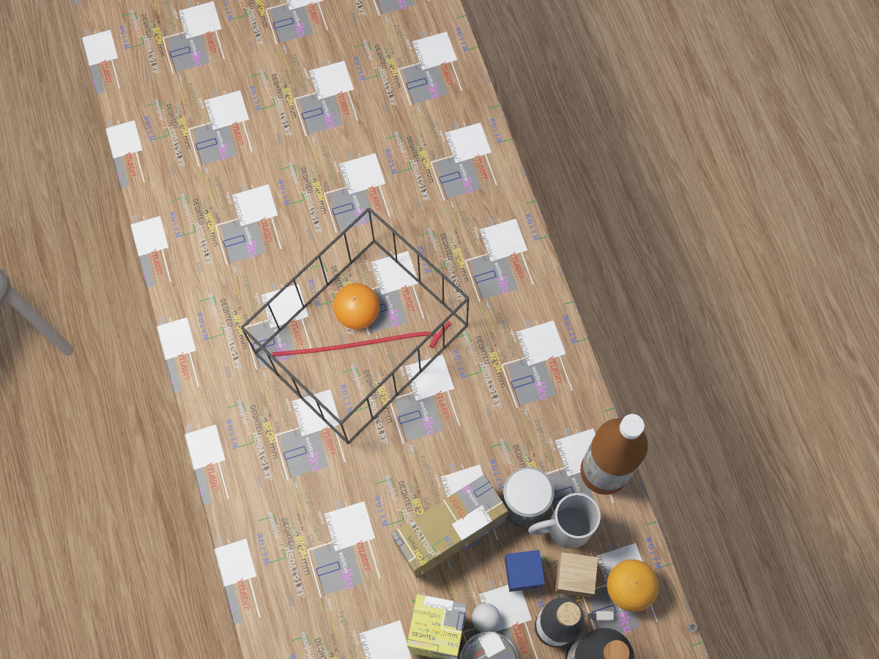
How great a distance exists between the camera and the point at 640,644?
5.794ft

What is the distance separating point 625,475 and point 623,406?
1.074 m

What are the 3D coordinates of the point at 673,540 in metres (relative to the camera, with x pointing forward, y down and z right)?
(2.664, 0.472, 0.525)

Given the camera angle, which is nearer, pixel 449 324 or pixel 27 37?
pixel 449 324

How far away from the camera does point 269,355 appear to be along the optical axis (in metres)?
1.771

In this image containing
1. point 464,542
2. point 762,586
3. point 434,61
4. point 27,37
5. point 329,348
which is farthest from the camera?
point 27,37

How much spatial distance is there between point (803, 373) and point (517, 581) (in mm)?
1299

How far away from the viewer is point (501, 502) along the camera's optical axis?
1735 mm

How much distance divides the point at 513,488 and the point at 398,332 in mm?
345

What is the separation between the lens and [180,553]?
8.742 feet

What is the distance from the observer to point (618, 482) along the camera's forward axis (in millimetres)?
1747

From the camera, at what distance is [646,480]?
8.878ft

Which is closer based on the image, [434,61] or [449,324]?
[449,324]

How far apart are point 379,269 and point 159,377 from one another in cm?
102.9

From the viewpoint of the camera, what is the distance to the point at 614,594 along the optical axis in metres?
1.738

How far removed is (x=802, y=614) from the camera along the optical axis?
261.0 cm

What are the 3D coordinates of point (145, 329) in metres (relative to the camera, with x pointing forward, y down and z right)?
(2.830, 0.001, -0.701)
